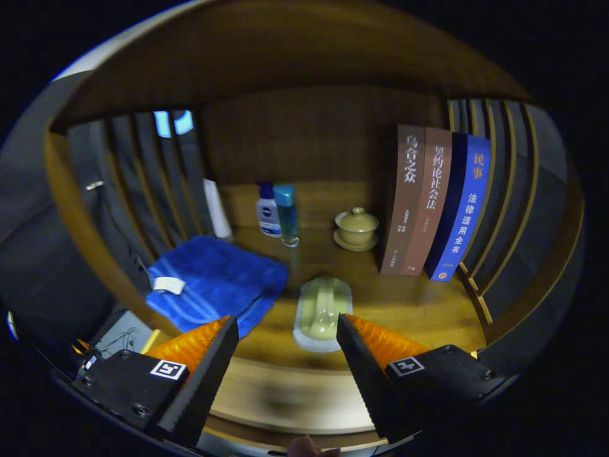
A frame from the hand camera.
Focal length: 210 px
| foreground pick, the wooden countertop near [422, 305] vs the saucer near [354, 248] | the wooden countertop |
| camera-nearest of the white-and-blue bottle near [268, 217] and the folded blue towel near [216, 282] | the folded blue towel |
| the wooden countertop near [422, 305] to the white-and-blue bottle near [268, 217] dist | 35.1 cm |
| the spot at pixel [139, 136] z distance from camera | 22.4 cm |
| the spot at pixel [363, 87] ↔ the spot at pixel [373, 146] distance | 14.5 cm |
